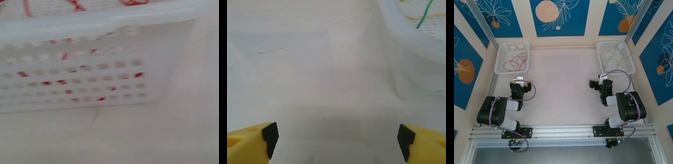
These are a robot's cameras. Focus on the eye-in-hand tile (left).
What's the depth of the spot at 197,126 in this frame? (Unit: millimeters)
183 millimeters.
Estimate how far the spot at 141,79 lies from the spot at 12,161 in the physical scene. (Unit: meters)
0.11 meters.
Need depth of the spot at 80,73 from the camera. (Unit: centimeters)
16 centimeters.
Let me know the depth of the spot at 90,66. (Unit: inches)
6 inches.
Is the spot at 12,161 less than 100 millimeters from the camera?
No.
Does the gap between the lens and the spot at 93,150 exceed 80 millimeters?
Yes.
